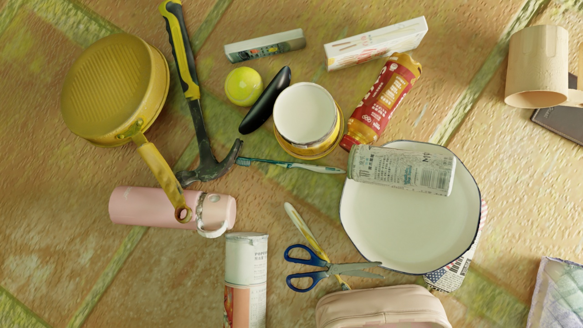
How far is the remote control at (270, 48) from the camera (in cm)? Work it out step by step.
Opposite edges: (225, 54), (305, 37)
Real size parallel to the image plane ≈ 13.6 cm
Apparent size = √((305 − 225)² + (54 − 37)²) = 82 px
Focal length ≈ 420 px
Distance from the camera = focal length × real size / apparent size = 420 × 13.6 / 82 = 69.7 cm
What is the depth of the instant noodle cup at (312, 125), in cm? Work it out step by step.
Opposite edges: (308, 81), (308, 159)
Real size parallel to the image plane ≈ 12.2 cm
Apparent size = 159 − 81 = 78 px
Distance from the camera = focal length × real size / apparent size = 420 × 12.2 / 78 = 65.7 cm
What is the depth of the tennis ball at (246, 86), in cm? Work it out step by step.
Opposite edges: (244, 66), (244, 107)
Real size parallel to the image plane ≈ 6.7 cm
Apparent size = 107 − 66 = 41 px
Distance from the camera = focal length × real size / apparent size = 420 × 6.7 / 41 = 68.6 cm
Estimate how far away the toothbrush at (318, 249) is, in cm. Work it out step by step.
Opposite edges: (284, 202), (346, 290)
Real size parallel to the image plane ≈ 17.6 cm
Apparent size = √((346 − 284)² + (290 − 202)²) = 108 px
Distance from the camera = focal length × real size / apparent size = 420 × 17.6 / 108 = 68.4 cm
